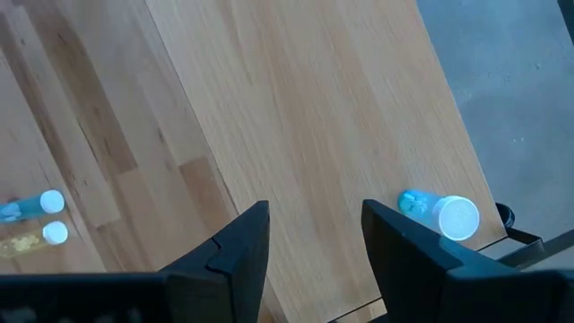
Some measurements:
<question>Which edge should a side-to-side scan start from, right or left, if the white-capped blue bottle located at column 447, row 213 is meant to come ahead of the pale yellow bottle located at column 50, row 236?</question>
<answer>right</answer>
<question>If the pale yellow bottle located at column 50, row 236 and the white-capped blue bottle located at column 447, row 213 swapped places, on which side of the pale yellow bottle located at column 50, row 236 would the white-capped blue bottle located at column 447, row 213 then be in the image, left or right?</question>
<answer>left</answer>
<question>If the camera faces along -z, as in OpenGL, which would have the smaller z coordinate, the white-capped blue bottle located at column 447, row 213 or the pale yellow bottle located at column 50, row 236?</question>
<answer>the pale yellow bottle</answer>
